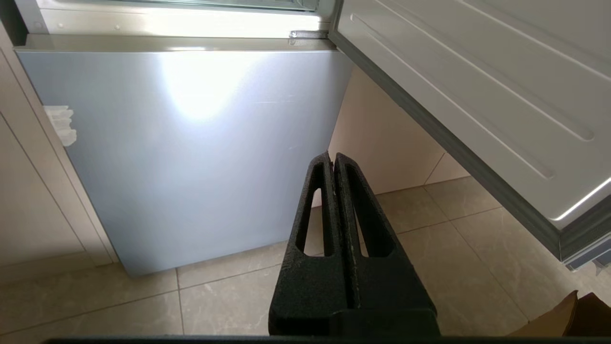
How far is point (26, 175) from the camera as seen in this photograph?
27.88 inches

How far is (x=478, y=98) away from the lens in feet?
1.338

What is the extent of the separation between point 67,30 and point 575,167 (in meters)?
0.756

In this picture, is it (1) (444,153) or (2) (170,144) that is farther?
(1) (444,153)

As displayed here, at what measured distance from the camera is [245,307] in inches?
39.60

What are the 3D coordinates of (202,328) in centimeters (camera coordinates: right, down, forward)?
(-31.6, 47.7, 93.2)

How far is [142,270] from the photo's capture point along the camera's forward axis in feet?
3.227

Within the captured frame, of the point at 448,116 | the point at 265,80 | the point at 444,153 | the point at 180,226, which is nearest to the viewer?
the point at 448,116

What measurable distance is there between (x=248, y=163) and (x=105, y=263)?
25.15 inches

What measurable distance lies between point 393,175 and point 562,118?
90.9 cm

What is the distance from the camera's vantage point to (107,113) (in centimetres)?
58.7

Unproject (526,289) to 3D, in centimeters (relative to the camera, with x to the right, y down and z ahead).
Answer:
(85.8, 47.2, 121.5)

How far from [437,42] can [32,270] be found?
121.8 cm

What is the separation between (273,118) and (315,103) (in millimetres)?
106

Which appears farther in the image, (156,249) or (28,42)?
(156,249)

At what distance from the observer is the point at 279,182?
905 mm

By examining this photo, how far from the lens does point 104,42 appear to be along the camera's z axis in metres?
0.536

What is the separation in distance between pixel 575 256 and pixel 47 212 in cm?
106.5

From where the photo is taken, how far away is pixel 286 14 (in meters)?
0.645

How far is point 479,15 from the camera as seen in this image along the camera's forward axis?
380 mm

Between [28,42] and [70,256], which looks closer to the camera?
[28,42]

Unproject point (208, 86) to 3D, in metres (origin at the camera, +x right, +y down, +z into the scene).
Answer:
(-0.195, -0.164, 0.621)

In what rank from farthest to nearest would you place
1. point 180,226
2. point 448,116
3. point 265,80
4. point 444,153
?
point 444,153
point 180,226
point 265,80
point 448,116
